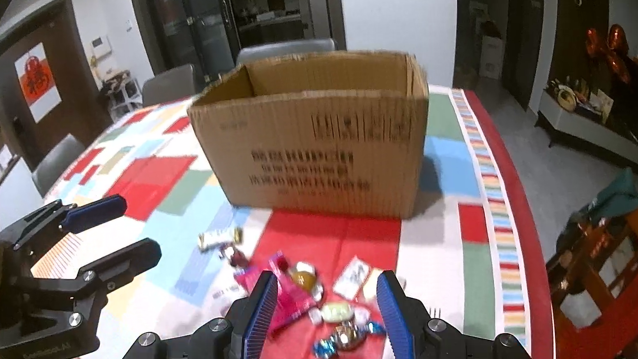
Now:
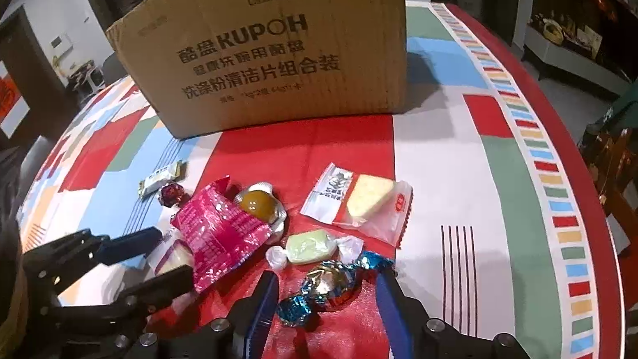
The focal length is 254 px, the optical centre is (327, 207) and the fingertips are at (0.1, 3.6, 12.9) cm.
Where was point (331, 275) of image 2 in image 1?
[349, 330]
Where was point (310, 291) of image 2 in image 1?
[335, 338]
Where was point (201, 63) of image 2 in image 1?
[268, 164]
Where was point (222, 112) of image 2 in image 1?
[275, 197]
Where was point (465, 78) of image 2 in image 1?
[464, 186]
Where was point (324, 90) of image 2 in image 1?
[357, 201]
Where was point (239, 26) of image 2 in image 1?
[304, 150]
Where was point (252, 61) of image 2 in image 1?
[309, 173]
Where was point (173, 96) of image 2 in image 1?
[238, 177]
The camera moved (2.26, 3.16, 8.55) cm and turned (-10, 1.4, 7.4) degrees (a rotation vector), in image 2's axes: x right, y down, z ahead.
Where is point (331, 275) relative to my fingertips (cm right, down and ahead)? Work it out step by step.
In image 1: (349, 330)
Lens distortion: too large to triangulate
Depth by eye ≈ 12.0 cm
Right of the camera = (x − centre x) × depth ÷ focal length = (331 − 327) × 12.0 ÷ 254 = 0.2 cm
Down from the camera = (y − centre y) × depth ÷ focal length = (275 − 207) × 12.0 ÷ 254 = 3.2 cm
From the fingertips = (right, down, depth) − fingertips = (0.2, 3.2, 12.0) − (0.1, 3.6, 12.9) = (0.1, -0.4, -0.9) cm
Between the fingers? yes
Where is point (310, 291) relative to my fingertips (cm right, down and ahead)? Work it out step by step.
In image 1: (335, 338)
Lens distortion: too large to triangulate
Depth by eye ≈ 11.8 cm
Right of the camera ≈ -0.8 cm
Down from the camera ≈ 4.1 cm
From the fingertips = (right, down, depth) − fingertips = (-0.8, 4.1, 11.8) − (0.1, 3.6, 12.9) = (-0.9, 0.5, -1.1) cm
Between the fingers? yes
